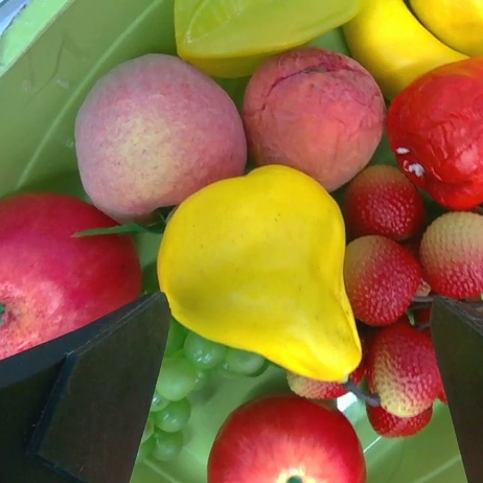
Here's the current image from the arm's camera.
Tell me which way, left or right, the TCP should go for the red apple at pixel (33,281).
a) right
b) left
b) left
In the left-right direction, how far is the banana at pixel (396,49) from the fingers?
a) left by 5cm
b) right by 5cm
b) right by 5cm
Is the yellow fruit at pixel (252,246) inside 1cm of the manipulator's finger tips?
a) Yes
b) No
b) No
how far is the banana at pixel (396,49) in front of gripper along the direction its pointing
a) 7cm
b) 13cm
b) 13cm
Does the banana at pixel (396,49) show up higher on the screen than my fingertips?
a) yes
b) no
a) yes
